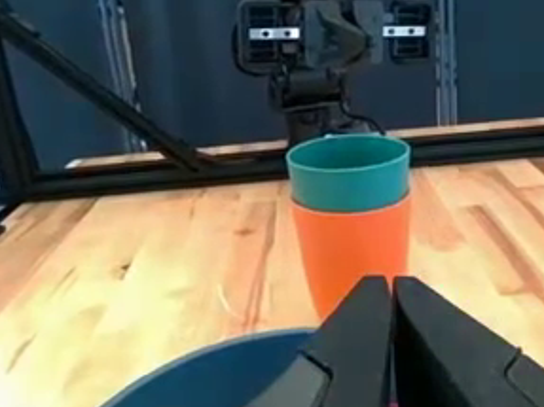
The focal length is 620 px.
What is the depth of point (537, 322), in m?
0.42
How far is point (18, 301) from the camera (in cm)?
51.5
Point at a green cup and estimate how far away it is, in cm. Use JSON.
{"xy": [334, 188], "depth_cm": 36.9}
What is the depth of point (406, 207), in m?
0.39
